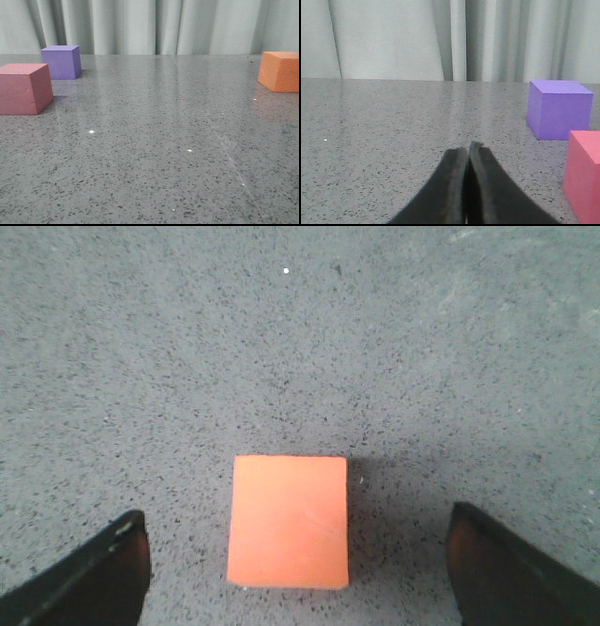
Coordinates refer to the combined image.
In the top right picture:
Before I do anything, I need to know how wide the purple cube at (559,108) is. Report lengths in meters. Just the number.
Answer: 0.082
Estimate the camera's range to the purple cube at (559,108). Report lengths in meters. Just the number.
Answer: 0.401
